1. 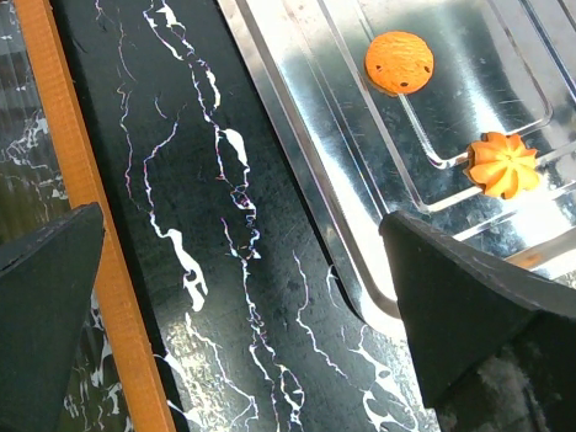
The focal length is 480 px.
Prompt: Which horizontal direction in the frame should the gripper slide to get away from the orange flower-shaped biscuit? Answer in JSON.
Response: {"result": "left"}

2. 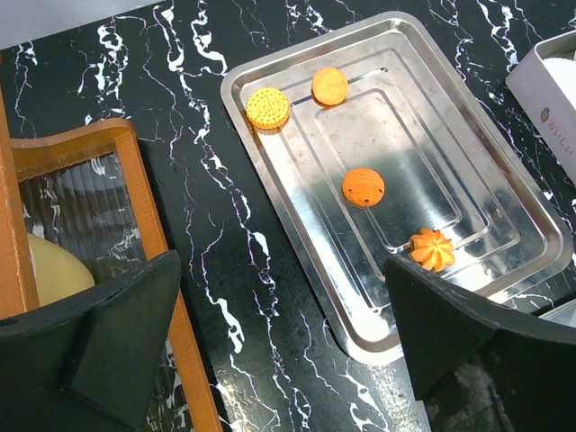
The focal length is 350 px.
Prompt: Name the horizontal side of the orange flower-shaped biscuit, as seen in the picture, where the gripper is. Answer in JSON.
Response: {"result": "left"}

